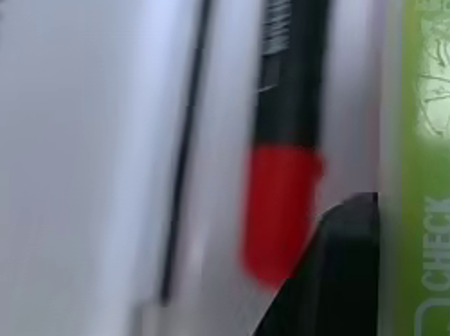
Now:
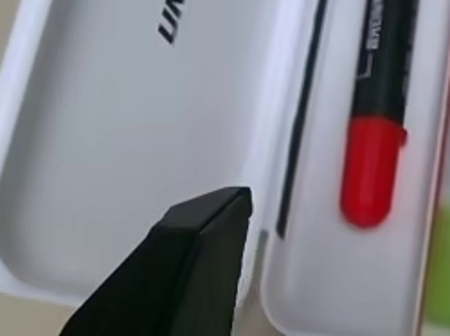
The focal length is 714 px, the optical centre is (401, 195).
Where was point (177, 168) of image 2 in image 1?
[3, 239]
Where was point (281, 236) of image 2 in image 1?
[166, 303]
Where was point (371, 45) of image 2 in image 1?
[275, 47]
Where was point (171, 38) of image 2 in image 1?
out of view
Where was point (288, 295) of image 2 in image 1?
out of view
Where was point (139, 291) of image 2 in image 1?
on the gripper
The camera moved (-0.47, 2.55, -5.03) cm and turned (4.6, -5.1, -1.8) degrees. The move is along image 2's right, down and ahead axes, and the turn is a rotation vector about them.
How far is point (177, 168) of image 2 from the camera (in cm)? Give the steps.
Same point in image 1: (3, 239)
Lens distortion: small
Without the rotation = (3, 239) rotated by (-4.6, 5.1, 1.8) degrees = (78, 283)
Parallax in y = 283 - 168 = 115 px
Pixels from centre = 283 - 195 = 88 px
Depth = (focal length * move down - pixels from centre * move ahead) / parallax = (714 * 2.55 - 88 * (-5.03)) / 115 = (1820.7 - (-442.64)) / 115 = 2263.34 / 115 = 19.7 cm
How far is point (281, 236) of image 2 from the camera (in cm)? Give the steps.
Same point in image 1: (166, 303)
Lens distortion: small
Without the rotation = (166, 303) rotated by (-4.6, 5.1, 1.8) degrees = (228, 353)
Parallax in y = 353 - 236 = 117 px
Pixels from centre = 353 - 195 = 158 px
Depth = (focal length * move down - pixels from centre * move ahead) / parallax = (714 * 2.55 - 158 * (-5.03)) / 117 = (1820.7 - (-794.74)) / 117 = 2615.44 / 117 = 22.4 cm
